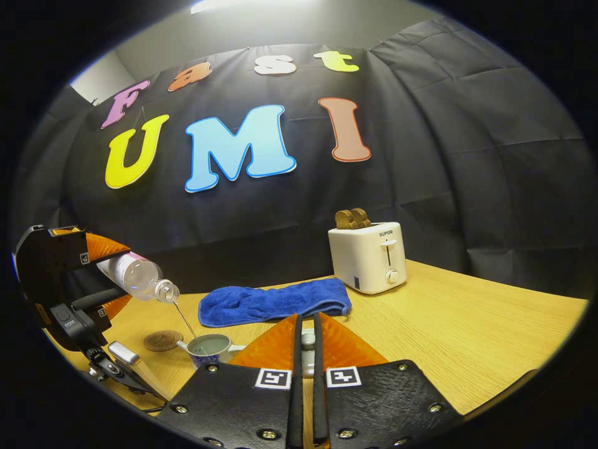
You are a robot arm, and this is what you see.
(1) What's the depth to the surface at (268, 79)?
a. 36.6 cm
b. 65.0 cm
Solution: b
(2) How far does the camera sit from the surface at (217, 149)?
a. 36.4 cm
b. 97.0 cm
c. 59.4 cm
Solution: c
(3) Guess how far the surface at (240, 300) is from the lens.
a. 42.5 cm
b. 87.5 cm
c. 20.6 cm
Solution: a
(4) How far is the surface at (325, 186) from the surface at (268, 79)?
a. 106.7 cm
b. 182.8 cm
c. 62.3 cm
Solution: c
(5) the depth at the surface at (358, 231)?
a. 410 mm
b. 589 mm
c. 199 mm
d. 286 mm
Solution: a
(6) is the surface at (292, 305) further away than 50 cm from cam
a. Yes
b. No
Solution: b
